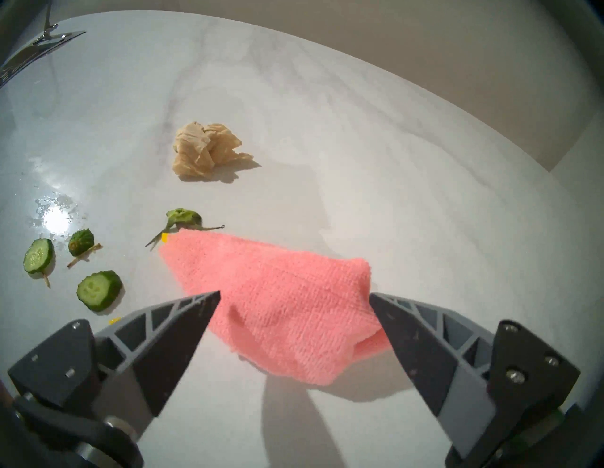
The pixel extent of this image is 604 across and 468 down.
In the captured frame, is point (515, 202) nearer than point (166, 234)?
No

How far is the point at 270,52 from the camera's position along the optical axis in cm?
44.2

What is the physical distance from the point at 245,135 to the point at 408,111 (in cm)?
35.0

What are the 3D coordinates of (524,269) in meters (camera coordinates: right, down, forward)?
(0.298, 0.051, 0.251)

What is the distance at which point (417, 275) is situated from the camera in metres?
0.20

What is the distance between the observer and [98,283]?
13.2 centimetres

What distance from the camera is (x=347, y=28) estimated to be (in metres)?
0.63

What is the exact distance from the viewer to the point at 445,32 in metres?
0.55

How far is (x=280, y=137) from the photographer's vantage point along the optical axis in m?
0.28

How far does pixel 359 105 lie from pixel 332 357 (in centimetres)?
40.2

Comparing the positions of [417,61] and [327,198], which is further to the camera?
[417,61]

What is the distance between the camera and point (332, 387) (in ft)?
0.46

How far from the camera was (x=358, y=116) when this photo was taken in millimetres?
356

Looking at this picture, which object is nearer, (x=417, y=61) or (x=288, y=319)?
(x=288, y=319)

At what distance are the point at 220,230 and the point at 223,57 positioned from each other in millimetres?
384

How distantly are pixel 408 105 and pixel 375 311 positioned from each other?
19.51 inches

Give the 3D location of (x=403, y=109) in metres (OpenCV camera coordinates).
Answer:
(0.208, -0.242, 0.425)
